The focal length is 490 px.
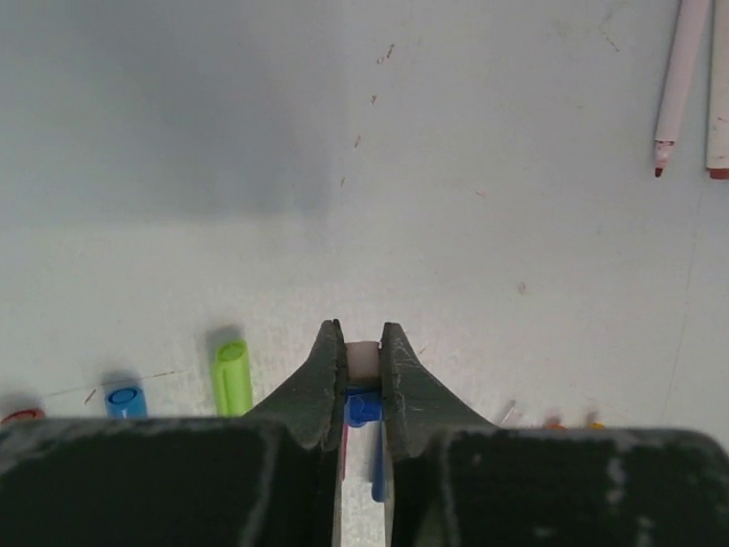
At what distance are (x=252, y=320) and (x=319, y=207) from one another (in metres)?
0.049

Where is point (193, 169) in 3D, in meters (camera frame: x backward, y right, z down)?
(-0.156, -0.054, -0.033)

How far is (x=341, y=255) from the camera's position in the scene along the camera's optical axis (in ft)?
0.609

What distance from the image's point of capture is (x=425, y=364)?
21.9 cm

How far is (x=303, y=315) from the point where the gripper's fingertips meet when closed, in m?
0.047

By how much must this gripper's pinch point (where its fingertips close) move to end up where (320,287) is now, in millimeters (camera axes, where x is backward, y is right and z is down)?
(-38, -17, -13)

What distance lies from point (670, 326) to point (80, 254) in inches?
11.46

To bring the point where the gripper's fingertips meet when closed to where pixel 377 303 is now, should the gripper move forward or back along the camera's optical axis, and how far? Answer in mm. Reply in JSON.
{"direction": "forward", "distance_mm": 50}

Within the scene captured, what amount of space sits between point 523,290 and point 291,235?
11.2 cm

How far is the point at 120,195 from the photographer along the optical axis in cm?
15.2

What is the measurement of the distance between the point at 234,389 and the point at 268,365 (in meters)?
0.017

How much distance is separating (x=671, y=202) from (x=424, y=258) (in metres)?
0.136

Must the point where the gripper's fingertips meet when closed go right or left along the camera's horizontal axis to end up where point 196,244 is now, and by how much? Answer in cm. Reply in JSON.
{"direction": "left", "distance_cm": 5.7}

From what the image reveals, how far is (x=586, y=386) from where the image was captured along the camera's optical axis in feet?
0.874

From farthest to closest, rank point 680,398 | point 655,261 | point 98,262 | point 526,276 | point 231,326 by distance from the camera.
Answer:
point 680,398, point 655,261, point 526,276, point 231,326, point 98,262

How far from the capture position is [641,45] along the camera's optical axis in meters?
0.198

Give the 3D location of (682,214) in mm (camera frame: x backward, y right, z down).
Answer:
(-243, 162, -30)

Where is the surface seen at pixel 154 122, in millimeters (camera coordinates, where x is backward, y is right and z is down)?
(-148, -63, -45)

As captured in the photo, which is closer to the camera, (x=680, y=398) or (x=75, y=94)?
(x=75, y=94)

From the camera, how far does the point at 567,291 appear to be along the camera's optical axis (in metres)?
0.234

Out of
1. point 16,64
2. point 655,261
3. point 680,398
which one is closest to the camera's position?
point 16,64

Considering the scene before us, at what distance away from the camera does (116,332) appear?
6.56 inches

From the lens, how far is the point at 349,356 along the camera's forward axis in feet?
0.374

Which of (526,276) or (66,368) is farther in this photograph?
(526,276)

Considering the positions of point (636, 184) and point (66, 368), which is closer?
point (66, 368)

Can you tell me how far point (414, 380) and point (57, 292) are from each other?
123 millimetres

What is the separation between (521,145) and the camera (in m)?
0.195
